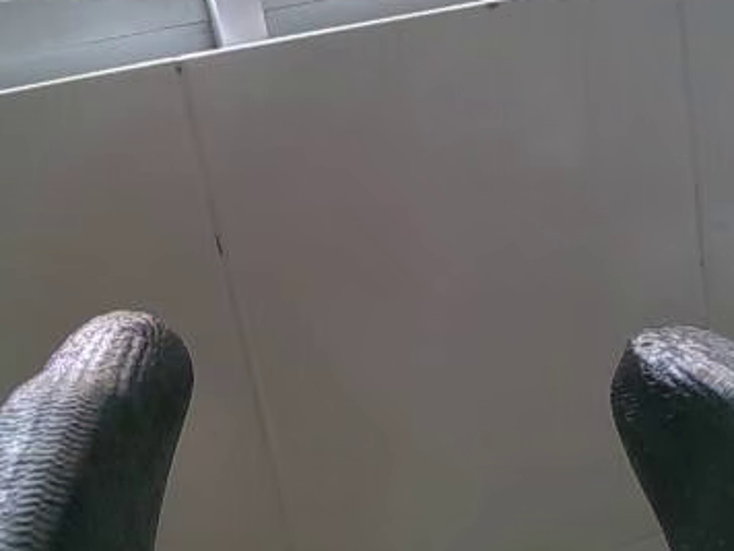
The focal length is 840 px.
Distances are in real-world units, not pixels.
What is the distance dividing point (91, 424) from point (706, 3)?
317mm

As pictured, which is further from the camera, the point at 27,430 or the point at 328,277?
the point at 328,277

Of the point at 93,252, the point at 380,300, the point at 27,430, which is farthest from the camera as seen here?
the point at 380,300

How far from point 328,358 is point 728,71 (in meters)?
0.196

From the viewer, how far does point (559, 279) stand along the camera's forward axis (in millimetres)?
333

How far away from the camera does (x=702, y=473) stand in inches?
3.25

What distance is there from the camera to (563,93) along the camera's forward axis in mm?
315

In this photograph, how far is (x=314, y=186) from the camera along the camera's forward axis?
11.65 inches

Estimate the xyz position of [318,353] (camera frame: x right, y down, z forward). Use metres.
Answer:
(-0.018, 0.029, 0.311)

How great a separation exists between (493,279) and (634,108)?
0.283 feet

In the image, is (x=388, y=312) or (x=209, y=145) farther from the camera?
(x=388, y=312)

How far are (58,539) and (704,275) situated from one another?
1.092 ft

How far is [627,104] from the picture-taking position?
32.4cm

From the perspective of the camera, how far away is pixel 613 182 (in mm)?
330

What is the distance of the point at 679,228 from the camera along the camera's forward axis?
1.126 ft

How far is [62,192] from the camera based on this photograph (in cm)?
27.2

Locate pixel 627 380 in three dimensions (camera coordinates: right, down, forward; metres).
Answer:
(0.030, 0.012, 0.097)

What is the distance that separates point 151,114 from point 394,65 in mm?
86

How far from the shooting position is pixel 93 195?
0.903ft

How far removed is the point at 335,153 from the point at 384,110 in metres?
0.024

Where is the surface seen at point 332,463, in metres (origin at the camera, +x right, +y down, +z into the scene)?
(-0.013, 0.073, 0.324)

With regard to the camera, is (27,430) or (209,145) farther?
(209,145)

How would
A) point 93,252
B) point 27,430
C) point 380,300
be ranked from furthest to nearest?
point 380,300, point 93,252, point 27,430
